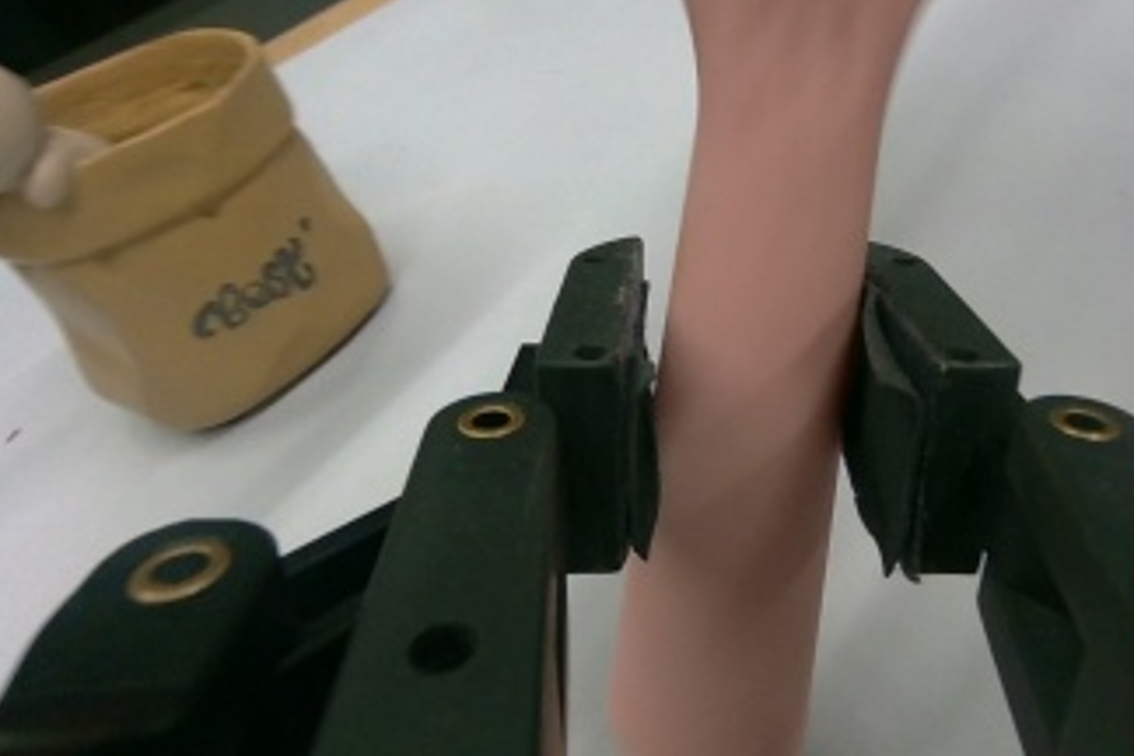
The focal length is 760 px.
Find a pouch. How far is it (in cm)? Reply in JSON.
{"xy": [194, 250], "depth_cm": 17.8}
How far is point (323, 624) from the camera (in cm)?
6.5
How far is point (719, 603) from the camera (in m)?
0.09
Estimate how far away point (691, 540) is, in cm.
9.3
